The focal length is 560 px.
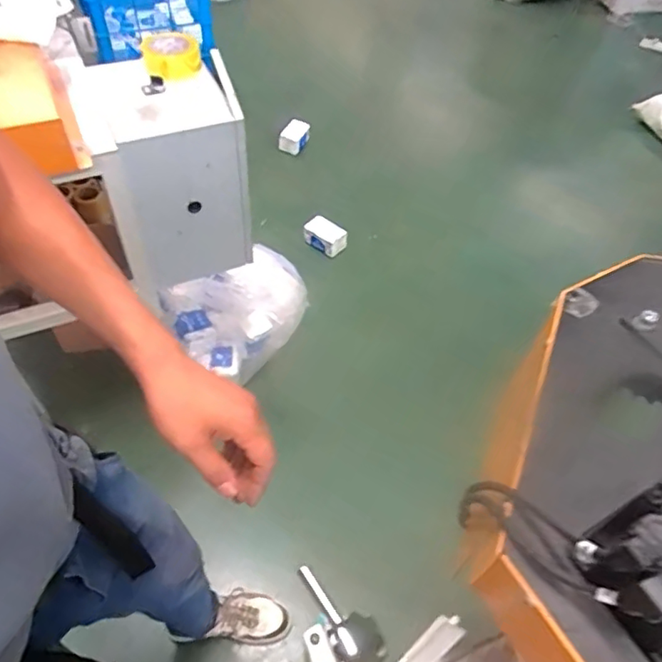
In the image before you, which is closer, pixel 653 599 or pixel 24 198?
pixel 653 599

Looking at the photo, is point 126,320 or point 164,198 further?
point 164,198

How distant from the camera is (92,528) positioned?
589 mm

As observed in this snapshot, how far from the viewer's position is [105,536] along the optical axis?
1.978 feet

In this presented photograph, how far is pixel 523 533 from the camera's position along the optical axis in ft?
1.12

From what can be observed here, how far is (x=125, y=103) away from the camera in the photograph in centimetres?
110.0

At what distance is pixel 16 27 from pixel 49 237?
42.14 inches

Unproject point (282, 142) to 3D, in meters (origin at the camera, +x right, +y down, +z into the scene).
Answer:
(-0.209, -0.806, 2.375)

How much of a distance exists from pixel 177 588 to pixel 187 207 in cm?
74.4

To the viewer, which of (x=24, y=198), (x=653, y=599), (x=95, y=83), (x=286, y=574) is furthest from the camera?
(x=286, y=574)

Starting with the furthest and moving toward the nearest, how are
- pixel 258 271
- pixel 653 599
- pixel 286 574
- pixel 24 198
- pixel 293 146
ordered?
pixel 293 146 > pixel 258 271 > pixel 286 574 > pixel 24 198 > pixel 653 599

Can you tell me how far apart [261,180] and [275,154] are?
0.32 m

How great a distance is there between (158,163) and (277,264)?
73.4 cm

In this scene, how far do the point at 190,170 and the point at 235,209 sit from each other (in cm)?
12.8

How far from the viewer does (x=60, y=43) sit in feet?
3.99

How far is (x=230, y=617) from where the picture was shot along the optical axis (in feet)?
4.05

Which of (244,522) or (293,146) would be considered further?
(293,146)

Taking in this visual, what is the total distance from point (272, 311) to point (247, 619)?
853 millimetres

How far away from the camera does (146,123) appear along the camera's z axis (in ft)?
3.51

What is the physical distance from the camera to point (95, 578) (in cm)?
59.4

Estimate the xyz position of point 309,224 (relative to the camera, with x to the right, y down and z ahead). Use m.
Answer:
(-0.077, -0.391, 2.039)

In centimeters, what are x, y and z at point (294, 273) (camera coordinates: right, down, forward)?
(-11.7, -18.7, 181.2)

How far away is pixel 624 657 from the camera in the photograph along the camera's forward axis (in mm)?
312
